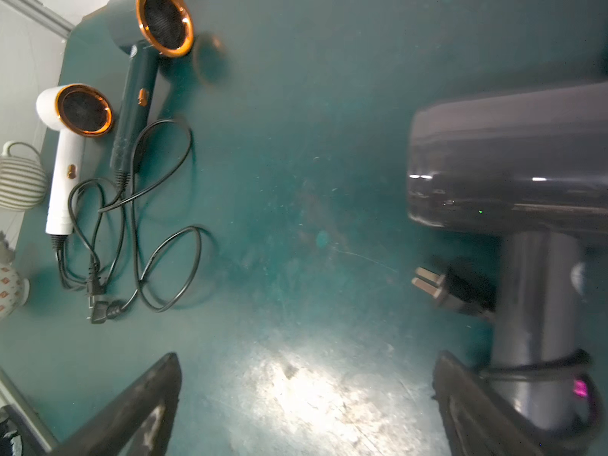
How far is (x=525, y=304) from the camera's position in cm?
13.4

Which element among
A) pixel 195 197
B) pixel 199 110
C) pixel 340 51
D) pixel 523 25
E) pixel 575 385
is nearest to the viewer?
pixel 575 385

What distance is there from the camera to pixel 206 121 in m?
0.332

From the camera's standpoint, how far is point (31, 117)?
0.604 metres

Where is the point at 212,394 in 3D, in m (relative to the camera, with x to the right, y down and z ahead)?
(-0.094, 0.158, 0.263)

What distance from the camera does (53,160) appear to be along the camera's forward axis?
1.862ft

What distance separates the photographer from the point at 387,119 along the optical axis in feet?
0.723

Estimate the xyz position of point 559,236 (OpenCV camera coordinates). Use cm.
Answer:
(12.5, 0.4, 12.6)

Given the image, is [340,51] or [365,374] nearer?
[365,374]

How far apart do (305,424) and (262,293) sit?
10.8 cm

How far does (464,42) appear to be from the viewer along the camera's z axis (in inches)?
7.92

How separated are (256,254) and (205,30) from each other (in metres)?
0.328

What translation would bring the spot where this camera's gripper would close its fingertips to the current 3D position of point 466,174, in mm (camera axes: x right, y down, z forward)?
(84, -75, 38)

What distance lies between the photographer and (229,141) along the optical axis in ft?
1.008

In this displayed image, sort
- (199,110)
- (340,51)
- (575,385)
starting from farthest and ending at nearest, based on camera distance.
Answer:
1. (199,110)
2. (340,51)
3. (575,385)

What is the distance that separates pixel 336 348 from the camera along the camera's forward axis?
0.695ft

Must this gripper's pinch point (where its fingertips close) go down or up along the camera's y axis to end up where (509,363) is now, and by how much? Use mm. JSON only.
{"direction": "down", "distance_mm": 18}

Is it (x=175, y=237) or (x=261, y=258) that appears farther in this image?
(x=175, y=237)

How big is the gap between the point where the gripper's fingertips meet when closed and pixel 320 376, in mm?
136

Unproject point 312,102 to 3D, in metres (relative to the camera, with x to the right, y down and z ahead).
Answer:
(0.008, -0.120, 0.260)

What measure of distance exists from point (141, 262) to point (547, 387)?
0.409 meters

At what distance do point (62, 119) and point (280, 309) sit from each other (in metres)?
0.460

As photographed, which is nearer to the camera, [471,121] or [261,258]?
[471,121]

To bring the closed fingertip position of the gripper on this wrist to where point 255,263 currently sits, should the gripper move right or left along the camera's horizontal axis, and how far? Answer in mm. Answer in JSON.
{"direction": "left", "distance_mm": 49}

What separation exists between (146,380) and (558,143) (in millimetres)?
180

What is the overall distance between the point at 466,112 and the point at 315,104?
6.15 inches

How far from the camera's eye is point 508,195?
0.422 ft
